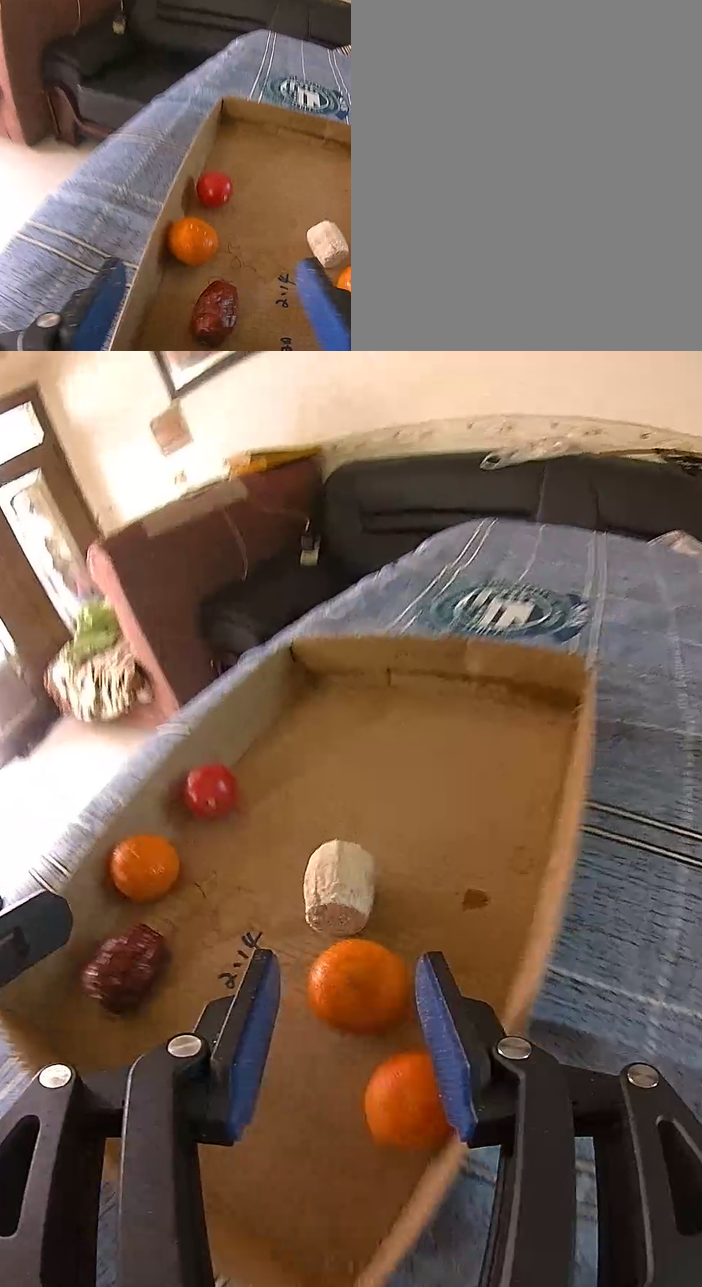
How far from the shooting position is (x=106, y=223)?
0.223 m

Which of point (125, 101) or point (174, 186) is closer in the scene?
point (174, 186)

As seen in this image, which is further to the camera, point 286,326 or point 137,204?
point 137,204

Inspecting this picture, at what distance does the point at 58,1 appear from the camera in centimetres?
113.8

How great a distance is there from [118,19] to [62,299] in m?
1.594

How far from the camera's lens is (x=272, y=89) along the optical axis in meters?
0.422

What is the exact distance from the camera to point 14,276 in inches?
7.15

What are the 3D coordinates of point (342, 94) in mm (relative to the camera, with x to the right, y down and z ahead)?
(292, -148, 434)

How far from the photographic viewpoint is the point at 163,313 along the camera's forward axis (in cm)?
17.4

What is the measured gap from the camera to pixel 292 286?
0.186m

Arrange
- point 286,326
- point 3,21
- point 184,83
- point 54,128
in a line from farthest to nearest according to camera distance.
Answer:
point 54,128 > point 3,21 > point 184,83 > point 286,326

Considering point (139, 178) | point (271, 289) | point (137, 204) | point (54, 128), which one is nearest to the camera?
point (271, 289)

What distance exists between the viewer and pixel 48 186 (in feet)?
4.206

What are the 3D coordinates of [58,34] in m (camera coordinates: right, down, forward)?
(-0.613, -0.710, 1.250)

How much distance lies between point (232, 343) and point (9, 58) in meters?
1.407

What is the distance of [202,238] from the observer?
0.191m

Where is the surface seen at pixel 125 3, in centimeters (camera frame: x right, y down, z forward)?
(-31.7, -99.5, 143.5)

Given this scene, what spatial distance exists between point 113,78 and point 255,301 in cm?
123.4

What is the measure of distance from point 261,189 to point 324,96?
0.912 feet

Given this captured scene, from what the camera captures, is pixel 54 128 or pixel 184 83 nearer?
pixel 184 83

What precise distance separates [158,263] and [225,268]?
0.050 meters

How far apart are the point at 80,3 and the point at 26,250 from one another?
1.474m

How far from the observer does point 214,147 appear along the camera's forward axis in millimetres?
301
